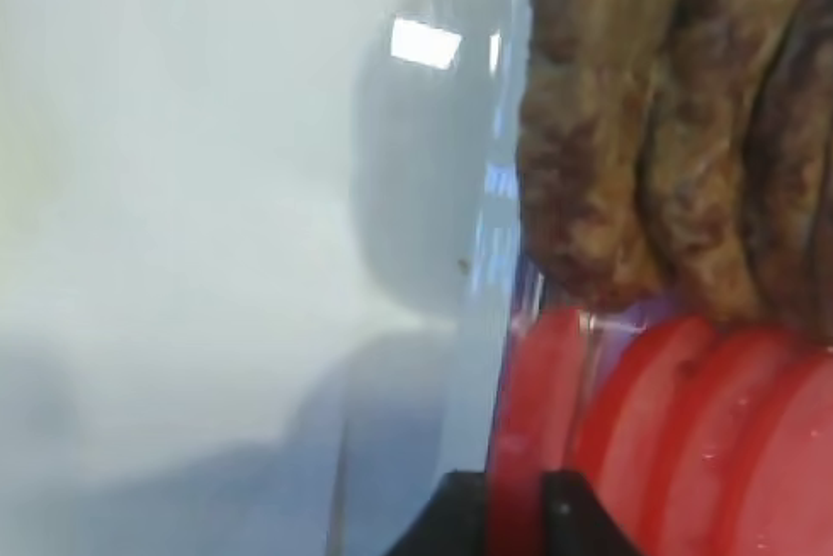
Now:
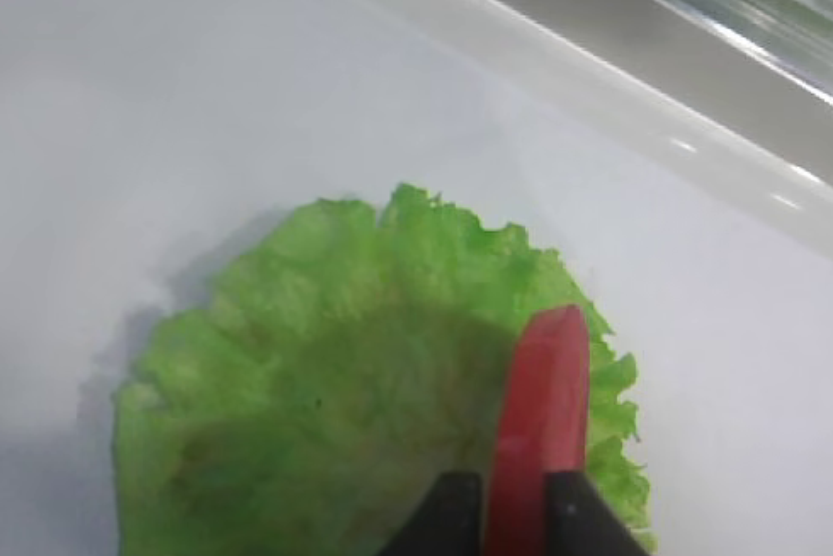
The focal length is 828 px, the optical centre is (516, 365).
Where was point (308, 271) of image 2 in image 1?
out of view
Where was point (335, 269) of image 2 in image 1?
out of view
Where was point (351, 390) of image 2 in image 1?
out of view
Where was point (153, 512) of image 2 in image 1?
out of view
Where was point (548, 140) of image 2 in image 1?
out of view
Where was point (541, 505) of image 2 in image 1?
on the gripper
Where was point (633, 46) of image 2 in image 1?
out of view
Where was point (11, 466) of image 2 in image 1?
out of view
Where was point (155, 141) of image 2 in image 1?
out of view
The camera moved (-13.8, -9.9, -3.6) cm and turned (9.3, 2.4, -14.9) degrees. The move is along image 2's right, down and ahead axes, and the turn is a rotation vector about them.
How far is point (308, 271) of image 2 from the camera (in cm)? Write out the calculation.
Same point in image 1: out of view, so can't triangulate
Depth ≈ 17.9 cm
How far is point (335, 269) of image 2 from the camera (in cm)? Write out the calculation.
Same point in image 1: out of view, so can't triangulate
Depth ≈ 18.1 cm
